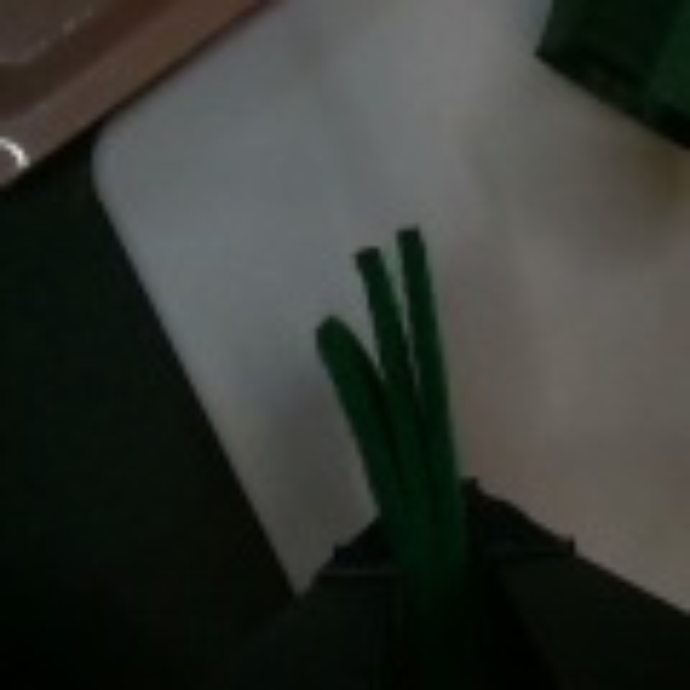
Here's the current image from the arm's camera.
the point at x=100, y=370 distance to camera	180 mm
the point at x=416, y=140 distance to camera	171 mm
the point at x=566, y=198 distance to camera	174 mm
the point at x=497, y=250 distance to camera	175 mm
